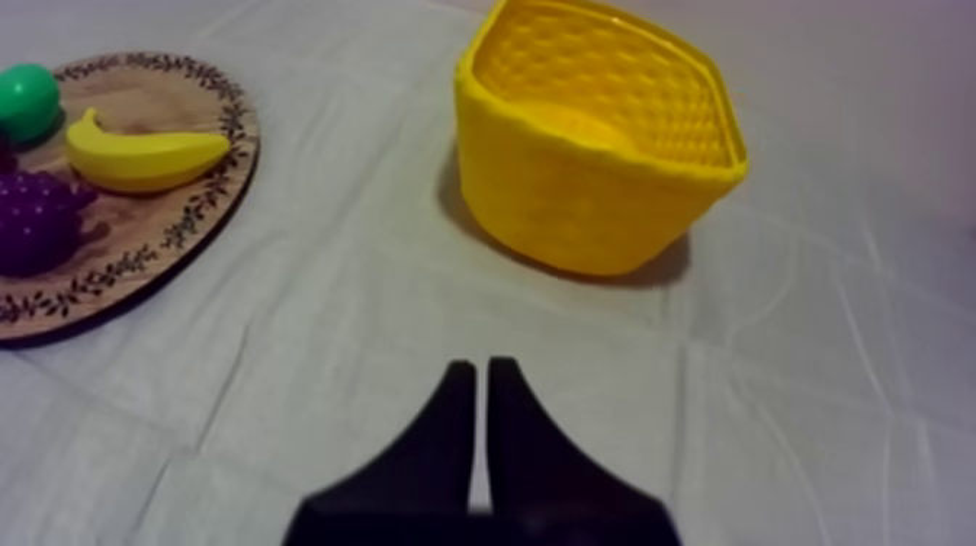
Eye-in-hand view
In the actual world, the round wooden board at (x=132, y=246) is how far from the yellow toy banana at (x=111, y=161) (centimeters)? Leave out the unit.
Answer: 6.1
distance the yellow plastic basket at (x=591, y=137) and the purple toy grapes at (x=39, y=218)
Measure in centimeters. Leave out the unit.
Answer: 41.0
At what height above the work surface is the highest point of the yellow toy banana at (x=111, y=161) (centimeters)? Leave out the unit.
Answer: 3.6
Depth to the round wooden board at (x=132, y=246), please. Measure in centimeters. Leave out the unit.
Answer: 27.9
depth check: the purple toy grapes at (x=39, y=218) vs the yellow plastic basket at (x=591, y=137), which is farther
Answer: yellow plastic basket
